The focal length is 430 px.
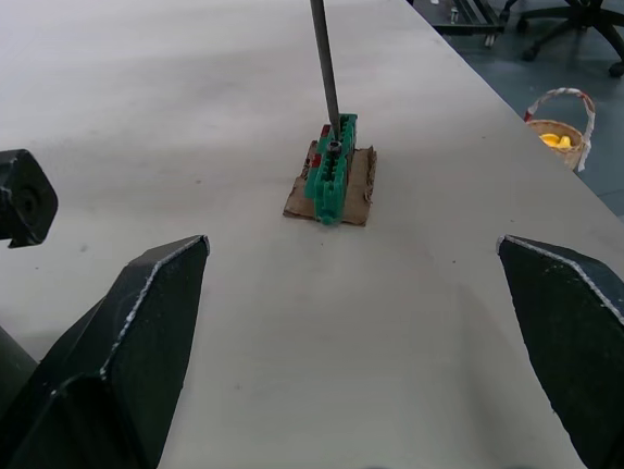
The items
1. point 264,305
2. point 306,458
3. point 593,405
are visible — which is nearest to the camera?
point 593,405

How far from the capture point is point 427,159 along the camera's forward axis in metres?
0.16

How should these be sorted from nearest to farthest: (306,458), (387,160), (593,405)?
(593,405)
(306,458)
(387,160)

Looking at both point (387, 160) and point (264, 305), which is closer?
point (264, 305)

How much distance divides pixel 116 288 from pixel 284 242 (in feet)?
0.22

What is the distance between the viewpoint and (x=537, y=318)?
0.270ft

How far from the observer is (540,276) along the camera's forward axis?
0.08m

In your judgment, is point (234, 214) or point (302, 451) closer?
point (302, 451)

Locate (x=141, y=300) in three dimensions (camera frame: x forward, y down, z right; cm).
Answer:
(6.7, 1.0, -2.6)

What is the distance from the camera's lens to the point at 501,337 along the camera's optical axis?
10.5cm

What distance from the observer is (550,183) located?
0.14 metres

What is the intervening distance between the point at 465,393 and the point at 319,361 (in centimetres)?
3.4

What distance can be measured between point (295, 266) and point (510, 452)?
69 millimetres

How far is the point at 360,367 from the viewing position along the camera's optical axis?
10.2 cm

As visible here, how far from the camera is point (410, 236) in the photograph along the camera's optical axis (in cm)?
13.1

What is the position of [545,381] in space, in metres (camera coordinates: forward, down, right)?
(0.080, 0.028, 0.044)

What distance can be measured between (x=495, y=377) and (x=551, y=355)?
0.077ft

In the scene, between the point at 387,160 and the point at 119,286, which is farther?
the point at 387,160

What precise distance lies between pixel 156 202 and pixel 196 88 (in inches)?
3.24

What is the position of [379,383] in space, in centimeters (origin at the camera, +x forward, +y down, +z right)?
(9.9, 3.4, 1.6)

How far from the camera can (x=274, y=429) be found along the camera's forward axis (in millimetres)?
93

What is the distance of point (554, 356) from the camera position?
0.08 metres

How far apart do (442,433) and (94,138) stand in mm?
170
